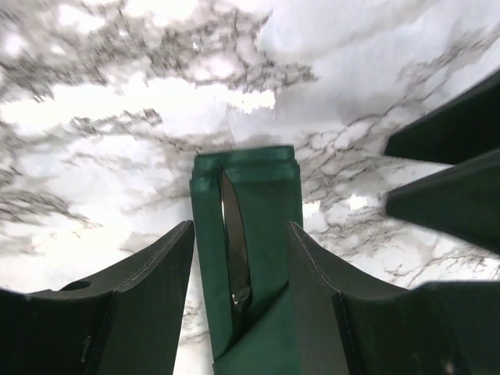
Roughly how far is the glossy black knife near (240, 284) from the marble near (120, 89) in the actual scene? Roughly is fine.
My estimate is 17 cm.

